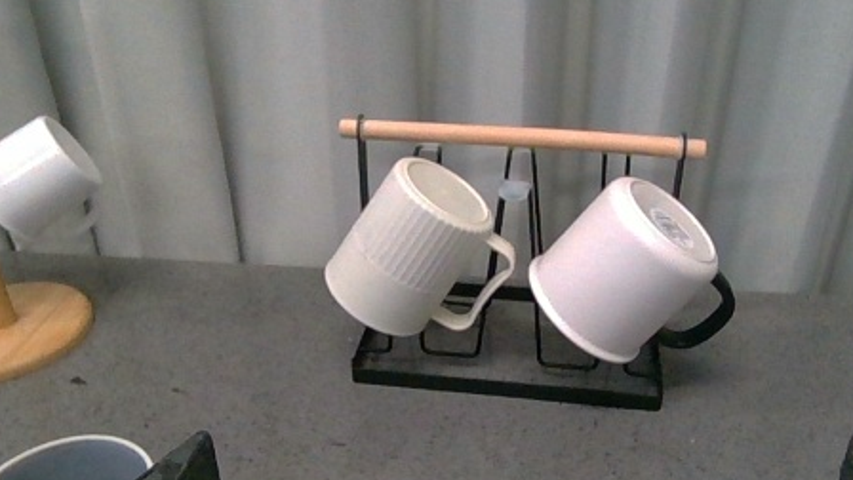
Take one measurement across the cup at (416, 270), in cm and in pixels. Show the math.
Actual span ≈ 11.4 cm
Opposite edges: (377, 328), (473, 189)
Apparent span = sqrt((473 - 377)^2 + (328 - 189)^2) = 169 px
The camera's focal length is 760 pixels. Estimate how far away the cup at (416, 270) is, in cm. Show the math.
Depth = focal length * actual span / apparent span = 760 * 11.4 / 169 = 51.3 cm
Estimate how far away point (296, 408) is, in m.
0.54
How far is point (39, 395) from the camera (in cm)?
54.9
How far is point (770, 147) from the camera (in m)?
0.64
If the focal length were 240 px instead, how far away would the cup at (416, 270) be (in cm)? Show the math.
Depth = focal length * actual span / apparent span = 240 * 11.4 / 169 = 16.2 cm
